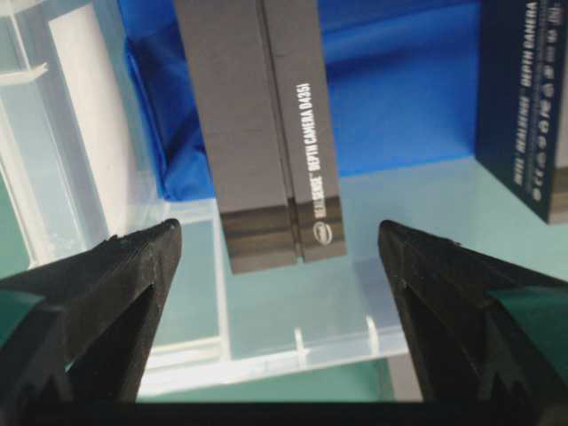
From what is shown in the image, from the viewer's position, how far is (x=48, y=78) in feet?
0.618

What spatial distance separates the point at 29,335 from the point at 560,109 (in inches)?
9.63

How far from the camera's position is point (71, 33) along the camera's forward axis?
0.706 ft

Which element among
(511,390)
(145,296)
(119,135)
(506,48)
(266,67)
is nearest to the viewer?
(511,390)

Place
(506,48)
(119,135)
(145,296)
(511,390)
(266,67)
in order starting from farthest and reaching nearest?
1. (506,48)
2. (119,135)
3. (266,67)
4. (145,296)
5. (511,390)

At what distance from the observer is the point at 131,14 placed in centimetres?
30.0

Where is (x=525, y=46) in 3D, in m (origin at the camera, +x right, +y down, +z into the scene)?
(0.123, -0.079, 0.275)

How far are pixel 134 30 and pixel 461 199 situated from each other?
0.673 feet

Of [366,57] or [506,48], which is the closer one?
[506,48]

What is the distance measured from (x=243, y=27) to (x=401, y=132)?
15.4 cm

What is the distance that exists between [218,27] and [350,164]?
153 millimetres

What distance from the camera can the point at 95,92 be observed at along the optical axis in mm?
236

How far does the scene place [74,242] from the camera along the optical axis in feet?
0.643

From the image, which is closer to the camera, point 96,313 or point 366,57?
point 96,313

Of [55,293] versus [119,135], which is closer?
[55,293]

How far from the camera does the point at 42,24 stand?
18.9 cm

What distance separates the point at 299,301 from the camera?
260mm

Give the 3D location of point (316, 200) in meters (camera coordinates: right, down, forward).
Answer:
(0.019, -0.004, 0.258)

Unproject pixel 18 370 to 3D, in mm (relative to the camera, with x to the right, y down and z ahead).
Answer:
(-38, 24, 84)

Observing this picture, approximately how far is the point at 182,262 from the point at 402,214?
12.6 cm

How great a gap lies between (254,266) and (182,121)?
10.7 cm

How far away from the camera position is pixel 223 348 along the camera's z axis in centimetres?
23.3

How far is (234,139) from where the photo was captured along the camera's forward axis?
0.241 meters
